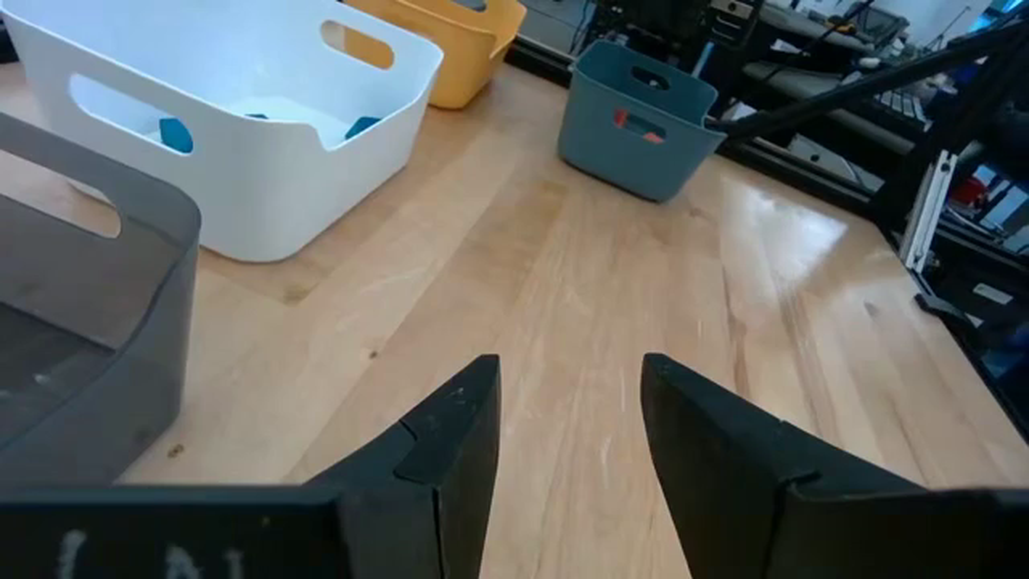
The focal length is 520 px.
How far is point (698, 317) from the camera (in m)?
0.35
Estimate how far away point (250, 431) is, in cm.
19.1
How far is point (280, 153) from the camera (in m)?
0.22
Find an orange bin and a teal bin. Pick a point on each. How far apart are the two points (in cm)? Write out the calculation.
Orange bin: at (473, 34), depth ~ 43.1 cm
Teal bin: at (637, 139), depth ~ 43.7 cm
Gap across the image ~ 16.2 cm
Depth gap = 43.7 - 43.1 = 0.6 cm
Total distance = sqrt(gap across the image**2 + depth gap**2) = sqrt(16.2**2 + 0.6**2) = 16.2 cm
